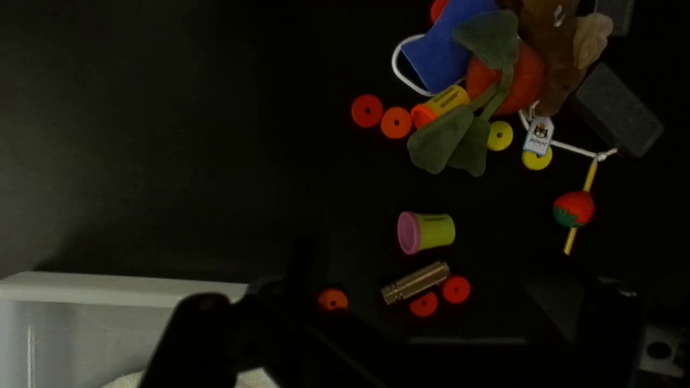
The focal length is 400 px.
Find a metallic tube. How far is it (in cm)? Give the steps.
Position in the image: (414, 282)
Edges: (382, 298), (448, 267)
Span in pixels = √((448 - 382)² + (298 - 267)²) = 73 px
Real span ≈ 9.0 cm
Distance from the camera = focal length · real span / span in pixels = 400 · 9.0 / 73 = 49.3 cm
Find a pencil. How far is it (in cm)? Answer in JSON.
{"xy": [590, 176], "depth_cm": 49.9}
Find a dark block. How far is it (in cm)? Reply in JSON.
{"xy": [617, 110], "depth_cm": 47.5}
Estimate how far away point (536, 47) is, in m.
0.423
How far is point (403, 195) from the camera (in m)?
0.472
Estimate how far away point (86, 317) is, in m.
0.445
